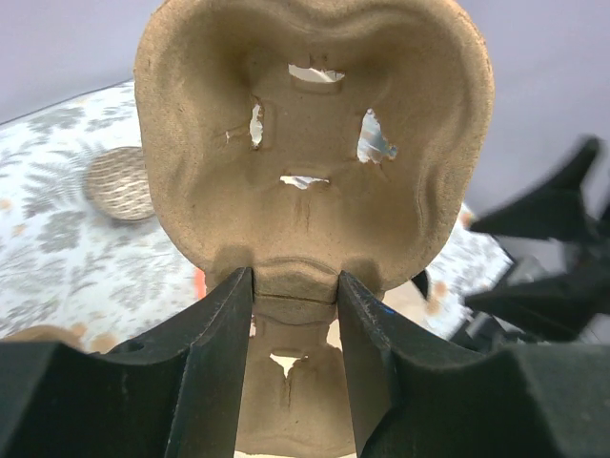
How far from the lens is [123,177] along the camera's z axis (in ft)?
1.836

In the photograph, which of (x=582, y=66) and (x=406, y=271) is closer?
(x=406, y=271)

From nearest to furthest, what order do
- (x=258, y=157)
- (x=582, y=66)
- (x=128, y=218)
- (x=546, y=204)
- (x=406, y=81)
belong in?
1. (x=406, y=81)
2. (x=258, y=157)
3. (x=546, y=204)
4. (x=128, y=218)
5. (x=582, y=66)

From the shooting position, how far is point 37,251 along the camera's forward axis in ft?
1.684

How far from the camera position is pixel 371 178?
0.157 meters

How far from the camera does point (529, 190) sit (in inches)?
12.50

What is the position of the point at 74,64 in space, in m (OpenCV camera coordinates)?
(-0.343, -0.259, 0.569)

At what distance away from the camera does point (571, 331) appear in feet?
0.877

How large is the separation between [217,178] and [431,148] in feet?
0.258

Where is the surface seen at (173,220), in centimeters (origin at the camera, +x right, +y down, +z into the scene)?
(-4.5, -0.4, 13.5)

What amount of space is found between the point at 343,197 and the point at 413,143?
4.2 cm

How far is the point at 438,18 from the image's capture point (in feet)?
0.329

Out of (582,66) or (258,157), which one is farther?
(582,66)

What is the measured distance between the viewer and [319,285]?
14.1 centimetres

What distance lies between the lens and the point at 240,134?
0.150 metres

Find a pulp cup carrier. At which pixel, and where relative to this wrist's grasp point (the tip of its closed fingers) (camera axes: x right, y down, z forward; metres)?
(315,153), offset (0.009, -0.052, 0.012)

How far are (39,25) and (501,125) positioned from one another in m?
0.753

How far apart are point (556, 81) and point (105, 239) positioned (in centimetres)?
74.2
